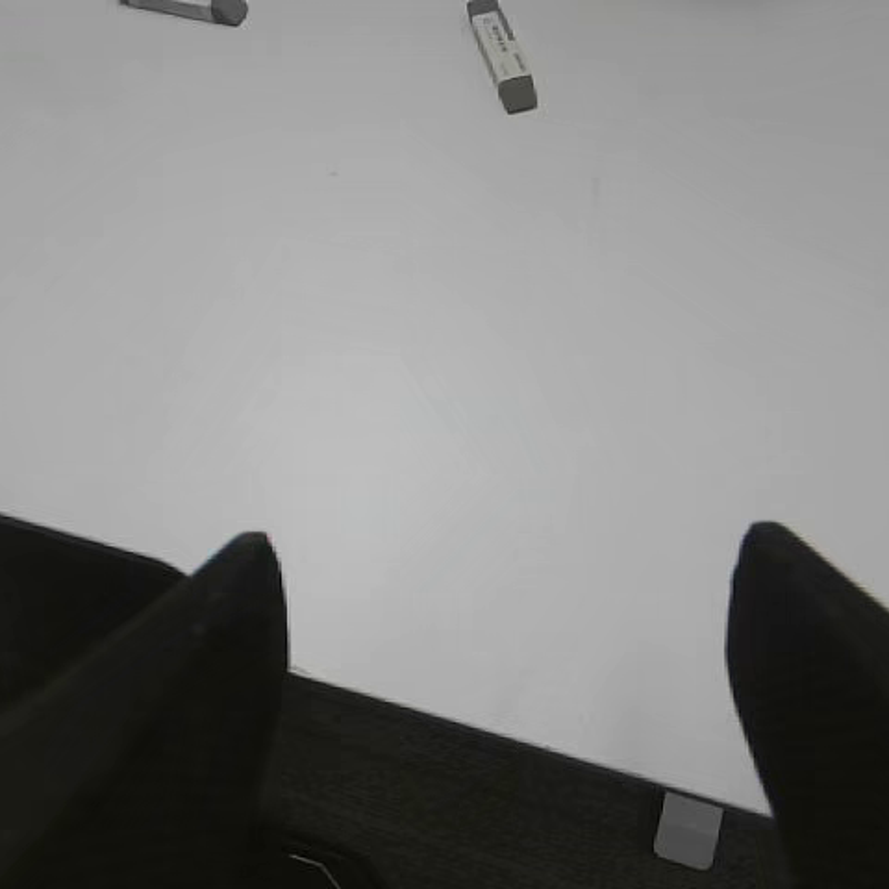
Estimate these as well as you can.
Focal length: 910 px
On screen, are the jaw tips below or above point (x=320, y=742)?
above
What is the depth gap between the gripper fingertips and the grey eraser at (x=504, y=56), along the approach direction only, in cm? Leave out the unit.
35.5
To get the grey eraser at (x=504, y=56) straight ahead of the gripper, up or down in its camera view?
up
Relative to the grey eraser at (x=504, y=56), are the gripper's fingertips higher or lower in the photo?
lower
